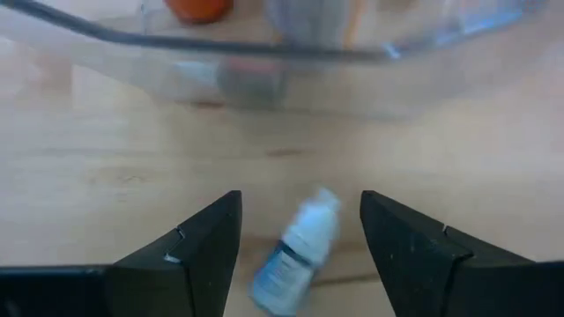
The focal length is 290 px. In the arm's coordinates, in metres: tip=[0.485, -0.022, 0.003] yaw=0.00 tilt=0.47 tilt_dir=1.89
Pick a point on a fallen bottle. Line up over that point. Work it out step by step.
Fallen bottle: pixel (300, 246)
Going straight down, the gripper lands at: (310, 204)
Gap right in the image ≈ -0.004 m
Gap up in the image ≈ -0.016 m
Image right, in the arm's axes = (cos(yaw), sin(yaw)) = (cos(0.00), sin(0.00)) = (1.000, 0.000)
Image up, in the arm's axes = (-sin(yaw), cos(yaw)) = (0.000, 1.000)
Move = gap right · image right + gap up · image up = -0.004 · (1.000, 0.000) + (-0.016) · (0.000, 1.000) = (-0.004, -0.016) m
Goal = tip + move = (0.485, -0.022) + (-0.004, -0.016) = (0.481, -0.038) m
Length of the move = √((-0.004)² + (-0.016)²) = 0.016 m
Lined up already (within 0.02 m)? 0.016 < 0.02, so yes
